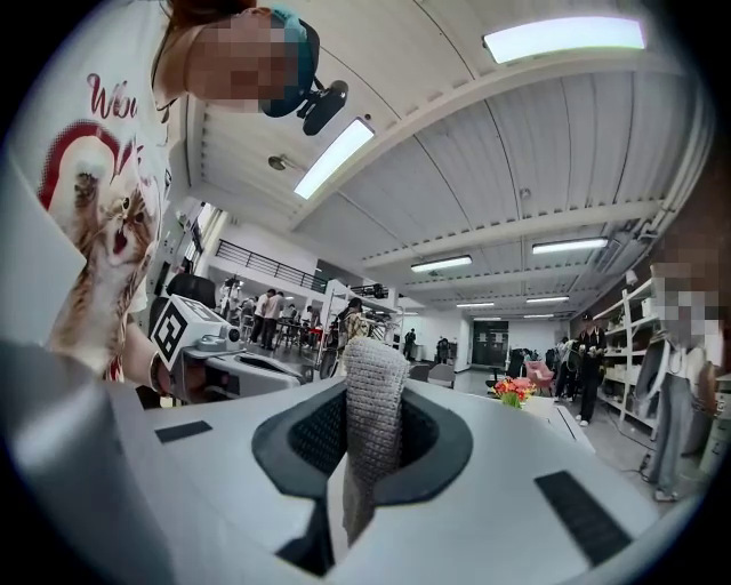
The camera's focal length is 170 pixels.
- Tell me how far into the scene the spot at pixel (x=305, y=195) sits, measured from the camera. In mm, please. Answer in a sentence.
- The estimated depth of the spot at pixel (x=305, y=195) from the camera is 1905 mm.
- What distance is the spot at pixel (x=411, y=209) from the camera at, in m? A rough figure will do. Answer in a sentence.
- The estimated depth of the spot at pixel (x=411, y=209) from the camera is 2.43 m.
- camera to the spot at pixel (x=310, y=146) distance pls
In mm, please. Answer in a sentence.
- The spot at pixel (x=310, y=146) appears at a camera distance of 1589 mm.
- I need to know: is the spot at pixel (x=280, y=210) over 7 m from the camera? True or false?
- False.
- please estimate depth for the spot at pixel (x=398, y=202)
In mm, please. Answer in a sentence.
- The camera sees the spot at pixel (x=398, y=202) at a depth of 2348 mm.
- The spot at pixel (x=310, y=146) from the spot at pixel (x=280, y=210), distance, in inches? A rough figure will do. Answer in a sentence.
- From the spot at pixel (x=310, y=146) to the spot at pixel (x=280, y=210) it is 63 in.
